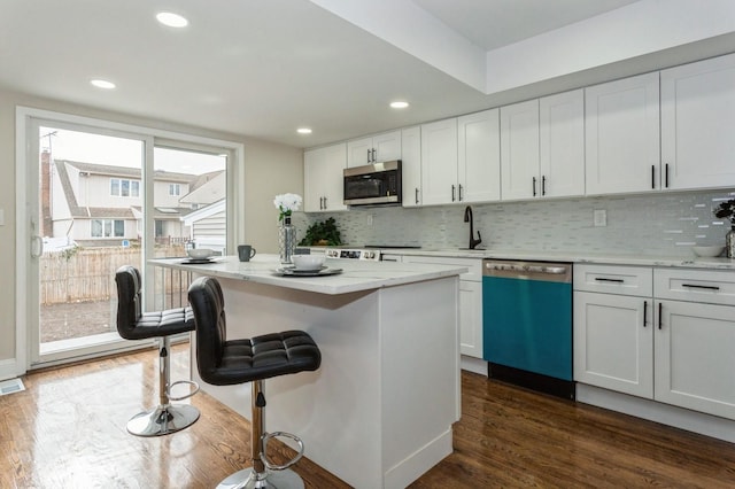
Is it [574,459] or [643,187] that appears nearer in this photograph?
[574,459]

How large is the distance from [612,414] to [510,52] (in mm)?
2526

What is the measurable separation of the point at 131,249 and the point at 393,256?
2.50 metres

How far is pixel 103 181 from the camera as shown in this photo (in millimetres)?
3652

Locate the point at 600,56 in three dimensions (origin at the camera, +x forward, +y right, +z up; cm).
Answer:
(246, 144, 116)

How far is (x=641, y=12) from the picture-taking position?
2.31 m

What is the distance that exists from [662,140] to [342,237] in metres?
3.43

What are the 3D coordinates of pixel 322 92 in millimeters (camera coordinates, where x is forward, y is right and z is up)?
(3039, -346, 1161)

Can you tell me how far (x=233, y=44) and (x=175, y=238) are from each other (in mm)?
2430

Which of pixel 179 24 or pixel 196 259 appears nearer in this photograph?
pixel 179 24

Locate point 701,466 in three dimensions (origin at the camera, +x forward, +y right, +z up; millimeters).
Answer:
(1923, 1610, -1073)

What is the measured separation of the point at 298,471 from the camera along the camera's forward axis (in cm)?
186

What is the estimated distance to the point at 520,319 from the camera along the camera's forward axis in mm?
2846

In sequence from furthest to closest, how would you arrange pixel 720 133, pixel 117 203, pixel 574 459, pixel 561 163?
pixel 117 203, pixel 561 163, pixel 720 133, pixel 574 459

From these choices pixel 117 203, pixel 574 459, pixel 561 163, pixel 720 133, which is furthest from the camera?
pixel 117 203

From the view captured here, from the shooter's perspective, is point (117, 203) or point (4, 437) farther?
point (117, 203)

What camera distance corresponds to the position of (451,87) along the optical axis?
289 centimetres

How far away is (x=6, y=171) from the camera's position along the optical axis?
3.07m

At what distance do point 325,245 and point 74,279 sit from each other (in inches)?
97.5

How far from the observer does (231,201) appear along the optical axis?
14.7 feet

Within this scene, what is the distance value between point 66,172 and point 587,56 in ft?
13.6

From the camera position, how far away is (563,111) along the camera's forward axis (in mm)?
2918

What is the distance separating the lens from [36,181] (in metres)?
3.25
